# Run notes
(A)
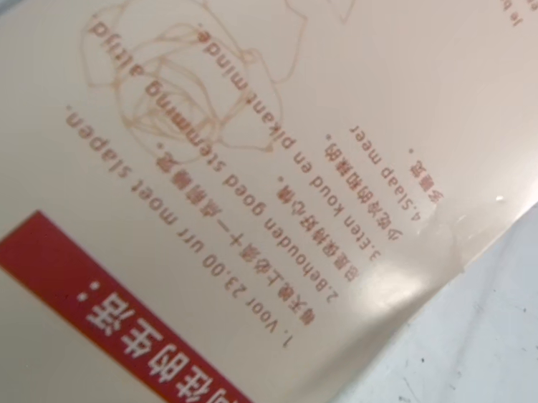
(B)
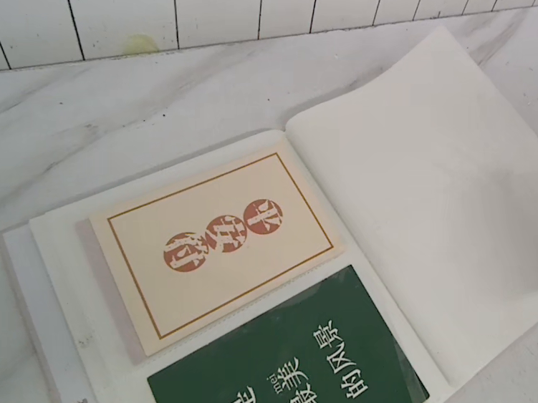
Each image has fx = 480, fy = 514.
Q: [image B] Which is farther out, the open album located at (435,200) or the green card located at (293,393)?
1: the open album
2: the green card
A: 1
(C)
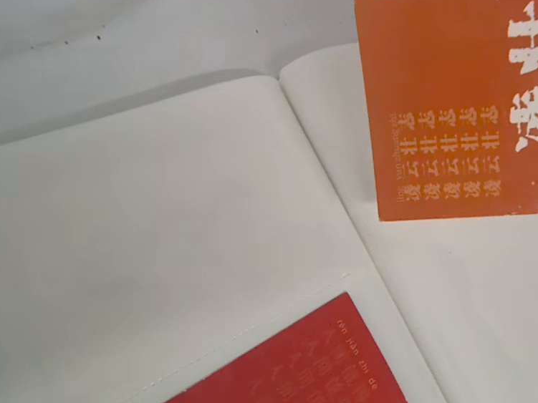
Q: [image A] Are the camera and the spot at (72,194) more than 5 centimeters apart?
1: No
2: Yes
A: 2
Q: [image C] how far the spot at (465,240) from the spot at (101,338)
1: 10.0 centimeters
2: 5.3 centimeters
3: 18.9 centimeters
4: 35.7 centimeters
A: 3
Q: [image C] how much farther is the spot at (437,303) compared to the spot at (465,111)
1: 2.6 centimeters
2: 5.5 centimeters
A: 2
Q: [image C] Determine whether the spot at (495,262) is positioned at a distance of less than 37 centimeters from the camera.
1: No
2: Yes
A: 2
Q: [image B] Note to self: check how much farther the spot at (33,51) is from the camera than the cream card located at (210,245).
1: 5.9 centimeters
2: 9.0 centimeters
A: 2
